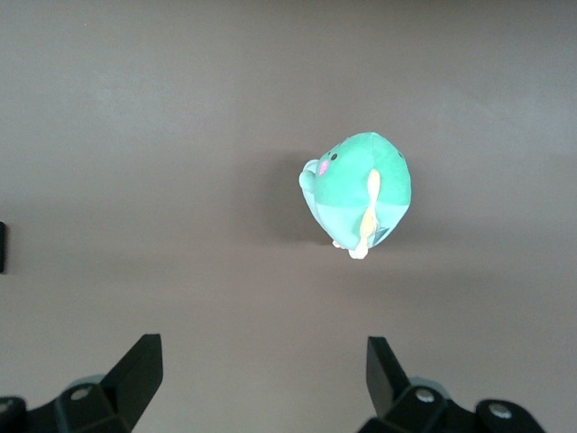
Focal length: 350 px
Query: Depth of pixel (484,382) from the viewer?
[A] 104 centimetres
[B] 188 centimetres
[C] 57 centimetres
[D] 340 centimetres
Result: C
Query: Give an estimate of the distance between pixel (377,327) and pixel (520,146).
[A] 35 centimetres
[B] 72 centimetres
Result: A
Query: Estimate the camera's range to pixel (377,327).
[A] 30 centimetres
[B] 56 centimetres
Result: B
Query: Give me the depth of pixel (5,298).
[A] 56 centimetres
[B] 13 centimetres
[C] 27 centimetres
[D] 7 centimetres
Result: A
